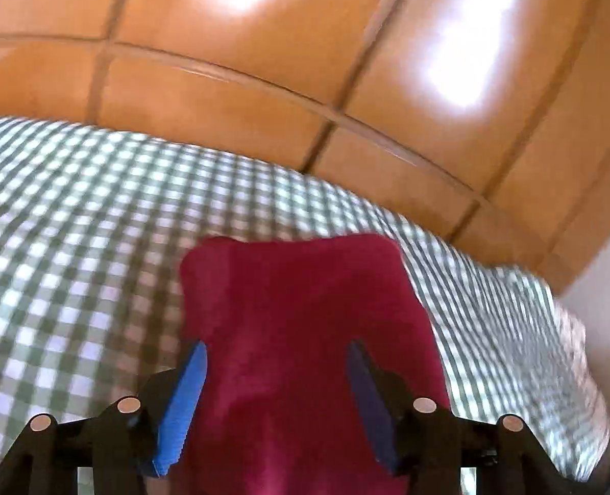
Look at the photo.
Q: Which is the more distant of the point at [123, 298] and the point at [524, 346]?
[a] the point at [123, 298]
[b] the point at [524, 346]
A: b
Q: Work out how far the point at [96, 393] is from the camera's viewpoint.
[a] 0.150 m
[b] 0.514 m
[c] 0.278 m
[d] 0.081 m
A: a
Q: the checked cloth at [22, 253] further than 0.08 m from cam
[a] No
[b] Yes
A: b
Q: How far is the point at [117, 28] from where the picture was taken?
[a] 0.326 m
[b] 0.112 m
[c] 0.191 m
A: a
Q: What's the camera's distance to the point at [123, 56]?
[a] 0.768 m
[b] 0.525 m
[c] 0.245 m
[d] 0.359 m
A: d
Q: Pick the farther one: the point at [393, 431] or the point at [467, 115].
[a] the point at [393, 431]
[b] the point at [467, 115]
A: b
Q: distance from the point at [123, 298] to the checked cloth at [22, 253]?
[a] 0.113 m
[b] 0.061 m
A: a
